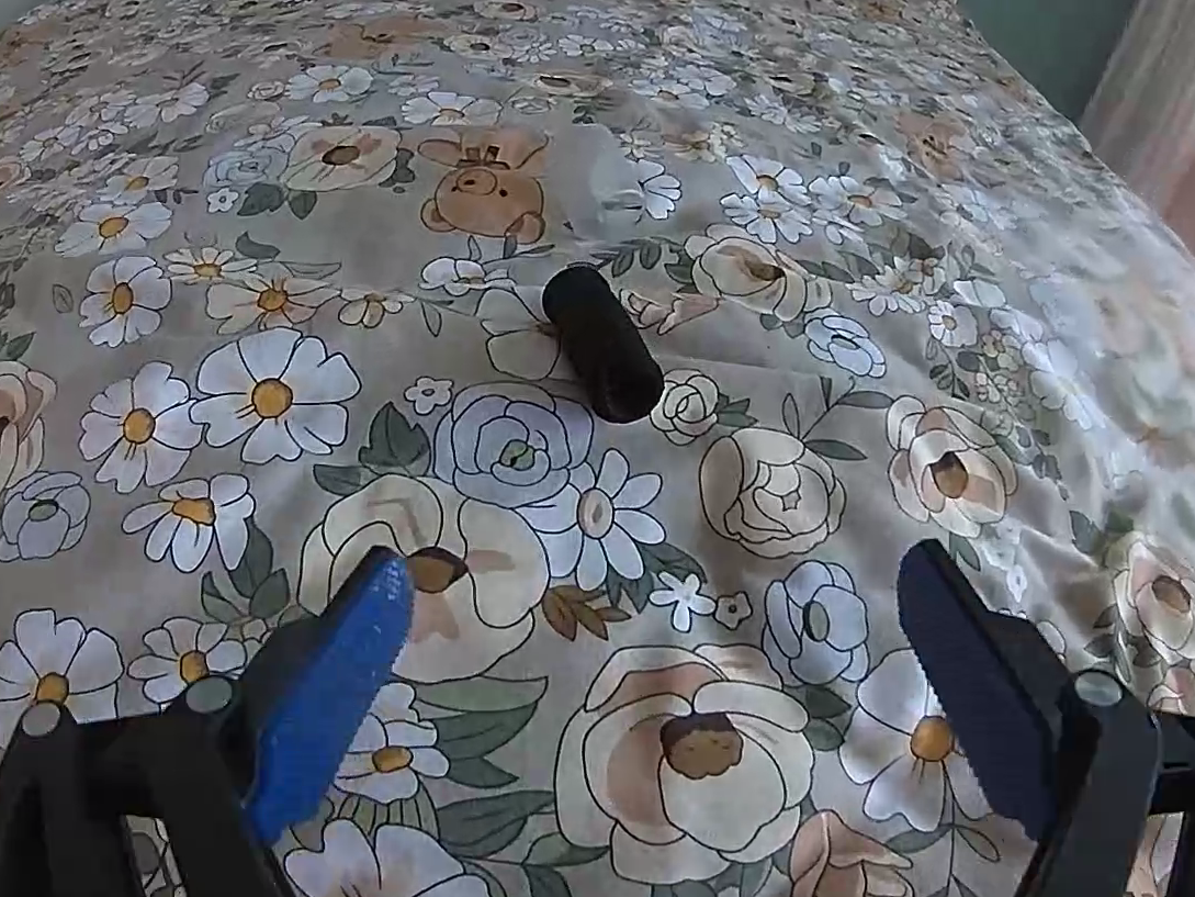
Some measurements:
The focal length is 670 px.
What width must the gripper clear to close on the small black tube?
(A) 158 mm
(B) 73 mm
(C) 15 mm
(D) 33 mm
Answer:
D
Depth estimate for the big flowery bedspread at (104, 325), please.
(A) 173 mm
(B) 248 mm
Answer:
B
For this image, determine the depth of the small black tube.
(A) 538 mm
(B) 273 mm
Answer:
B
